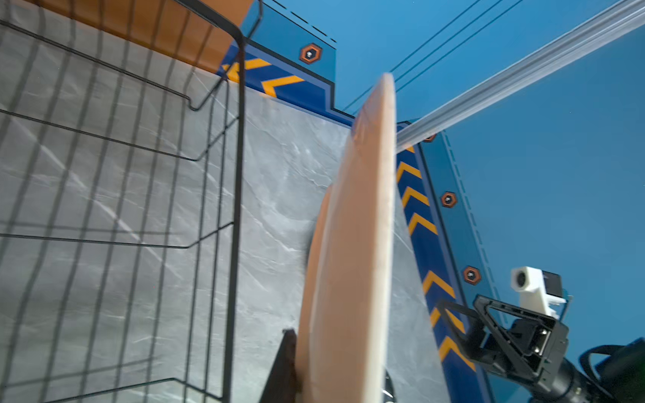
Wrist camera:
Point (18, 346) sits 22.0cm from the camera.
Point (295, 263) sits 45.3cm from the camera.
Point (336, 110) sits 66.3cm from the camera.
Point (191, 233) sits 34.9cm from the camera.
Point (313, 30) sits 43.9cm from the camera.
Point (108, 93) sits 32.5cm from the camera.
